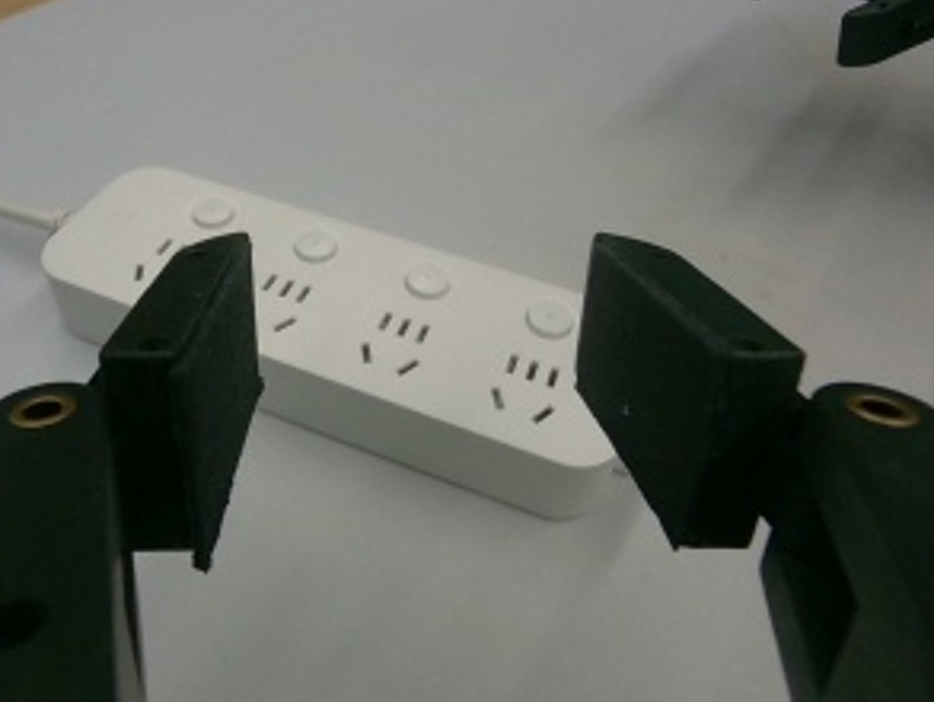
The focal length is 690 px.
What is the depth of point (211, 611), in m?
0.19
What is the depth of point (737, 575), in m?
0.20
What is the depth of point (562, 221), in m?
0.31
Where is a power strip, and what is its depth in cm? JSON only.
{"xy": [415, 343], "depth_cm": 22.1}
